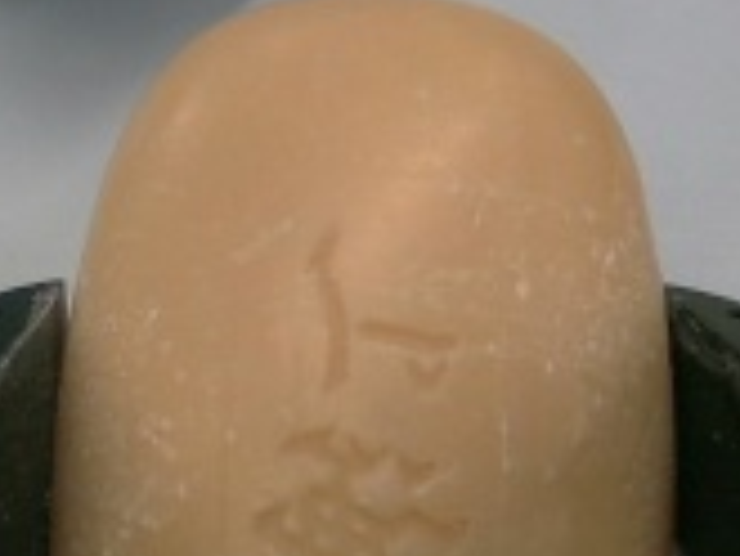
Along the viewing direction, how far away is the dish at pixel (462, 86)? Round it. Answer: dish not found
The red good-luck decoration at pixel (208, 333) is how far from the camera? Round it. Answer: not visible
